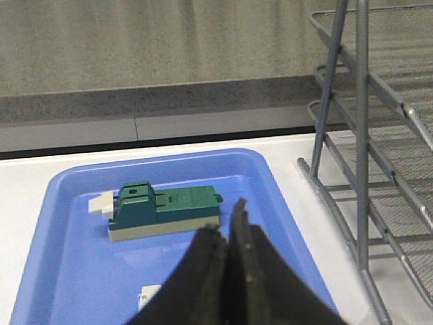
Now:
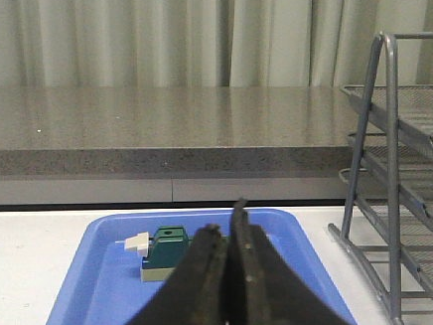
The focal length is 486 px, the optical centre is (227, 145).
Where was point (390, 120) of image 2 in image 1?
[360, 77]
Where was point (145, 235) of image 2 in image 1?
[109, 194]
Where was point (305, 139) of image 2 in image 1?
[273, 66]
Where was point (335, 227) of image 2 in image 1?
[304, 161]
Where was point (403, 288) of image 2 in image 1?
[370, 237]
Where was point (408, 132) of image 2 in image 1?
[378, 91]
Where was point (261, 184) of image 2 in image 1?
[228, 117]
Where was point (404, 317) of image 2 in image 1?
[371, 265]
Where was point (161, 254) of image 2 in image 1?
[127, 216]
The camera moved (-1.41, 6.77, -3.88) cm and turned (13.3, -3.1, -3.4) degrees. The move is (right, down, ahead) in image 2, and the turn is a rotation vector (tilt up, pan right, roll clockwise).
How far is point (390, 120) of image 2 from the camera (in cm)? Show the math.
Match in image 1: (360, 77)
Lens distortion: small
Without the rotation = (360, 77) rotated by (-13.3, 3.1, 3.4) degrees = (389, 199)
Shift in y = 199 − 120 = 79 px
Pixels from centre = 199 − 145 = 54 px
Depth = (focal length × move down − pixels from centre × move ahead) / shift = (486 × 6.77 − 54 × (-3.88)) / 79 = (3290.22 − (-209.52)) / 79 = 3499.74 / 79 = 44.3 cm
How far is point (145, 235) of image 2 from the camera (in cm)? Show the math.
Match in image 1: (109, 194)
Lens distortion: small
Without the rotation = (109, 194) rotated by (-13.3, 3.1, 3.4) degrees = (125, 305)
Shift in y = 305 − 235 = 70 px
Pixels from centre = 305 − 145 = 160 px
Depth = (focal length × move down − pixels from centre × move ahead) / shift = (486 × 6.77 − 160 × (-3.88)) / 70 = (3290.22 − (-620.8)) / 70 = 3911.02 / 70 = 55.9 cm
